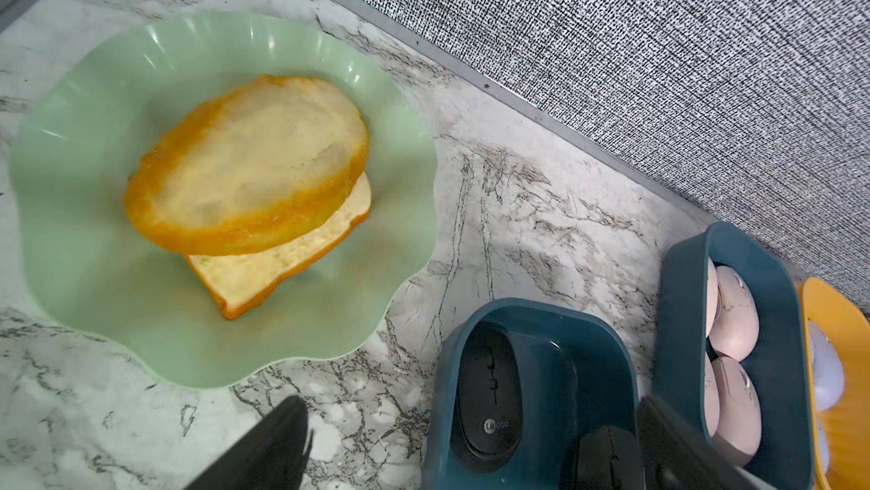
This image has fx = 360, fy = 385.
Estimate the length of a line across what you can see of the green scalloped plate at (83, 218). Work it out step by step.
Real size ≈ 21.4 cm
Edge pixels: (200, 10), (252, 373)
Apparent size = sqrt((252 - 200)^2 + (373 - 10)^2) = 367 px
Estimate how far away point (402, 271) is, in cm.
24.0
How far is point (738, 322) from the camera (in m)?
0.403
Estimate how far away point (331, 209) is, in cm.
23.6
